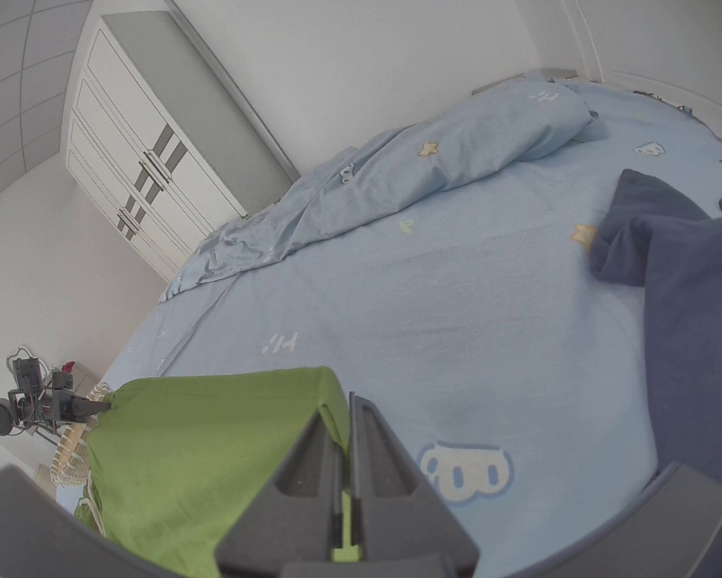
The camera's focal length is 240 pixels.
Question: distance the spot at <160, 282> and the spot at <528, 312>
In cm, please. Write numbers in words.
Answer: Two hundred seventy-six centimetres.

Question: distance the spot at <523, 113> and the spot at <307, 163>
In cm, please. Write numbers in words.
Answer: One hundred thirty-seven centimetres.

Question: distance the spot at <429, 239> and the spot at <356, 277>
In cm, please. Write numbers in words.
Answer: Ten centimetres.

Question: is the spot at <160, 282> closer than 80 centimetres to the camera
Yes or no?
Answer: No.

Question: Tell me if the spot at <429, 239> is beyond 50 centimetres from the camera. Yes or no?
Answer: No.

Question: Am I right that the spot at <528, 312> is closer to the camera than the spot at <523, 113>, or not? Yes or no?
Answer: Yes.

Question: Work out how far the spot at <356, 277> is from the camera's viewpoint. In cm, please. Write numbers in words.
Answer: Thirty centimetres.

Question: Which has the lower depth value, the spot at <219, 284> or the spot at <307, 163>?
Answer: The spot at <219, 284>.

